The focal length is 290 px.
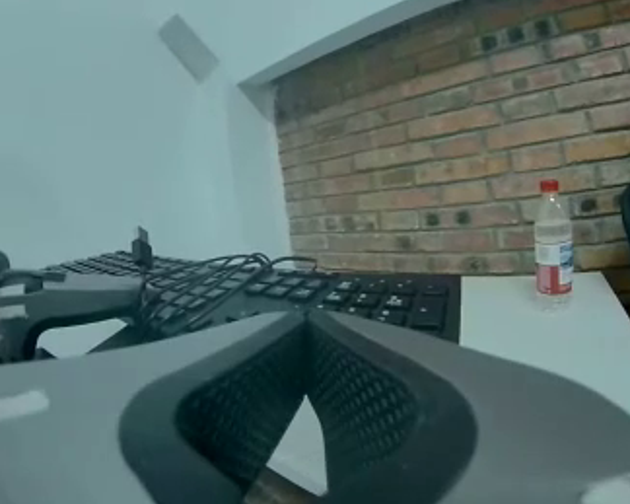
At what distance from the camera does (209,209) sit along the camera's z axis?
3.386 ft

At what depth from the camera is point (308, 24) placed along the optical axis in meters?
0.689

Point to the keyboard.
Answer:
[271,281]

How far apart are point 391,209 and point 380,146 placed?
191 millimetres

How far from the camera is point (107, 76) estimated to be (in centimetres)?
73.0

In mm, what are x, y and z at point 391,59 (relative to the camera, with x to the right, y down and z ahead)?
(237, -563, 732)

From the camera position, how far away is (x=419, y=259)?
0.829 metres

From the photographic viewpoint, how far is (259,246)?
3.427 feet

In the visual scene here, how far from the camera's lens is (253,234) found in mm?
1029

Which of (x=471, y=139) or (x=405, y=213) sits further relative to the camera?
(x=405, y=213)

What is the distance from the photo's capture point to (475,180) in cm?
68.3

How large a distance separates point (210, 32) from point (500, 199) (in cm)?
111.1

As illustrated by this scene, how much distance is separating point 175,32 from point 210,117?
0.361m

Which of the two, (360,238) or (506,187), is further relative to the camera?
(360,238)

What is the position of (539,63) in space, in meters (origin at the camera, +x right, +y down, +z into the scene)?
(0.552, -0.416, 0.504)

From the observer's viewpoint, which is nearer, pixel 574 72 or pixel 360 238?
pixel 574 72

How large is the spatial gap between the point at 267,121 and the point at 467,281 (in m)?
0.887

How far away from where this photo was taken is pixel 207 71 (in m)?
0.948
